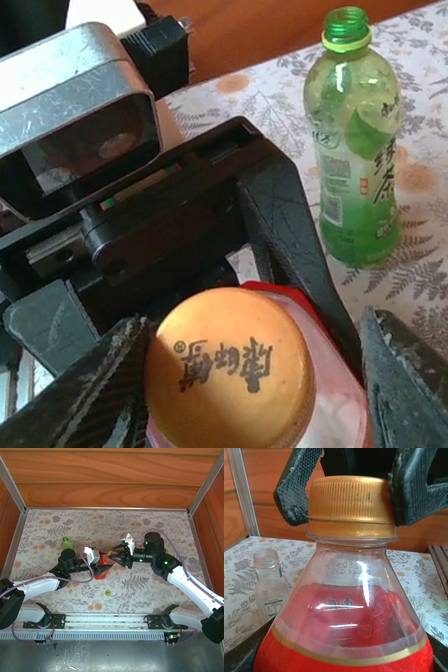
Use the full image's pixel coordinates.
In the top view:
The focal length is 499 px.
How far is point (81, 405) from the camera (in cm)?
6.1
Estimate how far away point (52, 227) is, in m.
0.161
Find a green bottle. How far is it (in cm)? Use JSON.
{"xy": [351, 134], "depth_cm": 32.7}
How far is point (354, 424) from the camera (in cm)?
11.2
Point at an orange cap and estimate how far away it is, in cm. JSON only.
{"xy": [230, 377], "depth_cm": 8.1}
